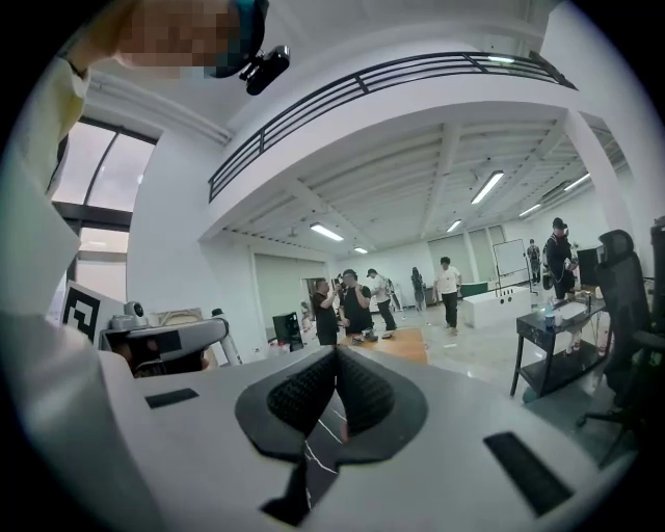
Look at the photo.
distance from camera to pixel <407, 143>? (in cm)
147 cm.
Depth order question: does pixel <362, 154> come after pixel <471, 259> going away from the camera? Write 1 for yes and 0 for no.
0
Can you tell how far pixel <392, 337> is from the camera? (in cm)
179 cm.
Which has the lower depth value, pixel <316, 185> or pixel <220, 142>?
Pixel <316, 185>.
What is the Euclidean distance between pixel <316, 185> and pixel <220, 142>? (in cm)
303 cm.
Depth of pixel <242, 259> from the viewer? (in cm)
321 cm.
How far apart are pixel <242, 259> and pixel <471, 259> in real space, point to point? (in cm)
694 cm.
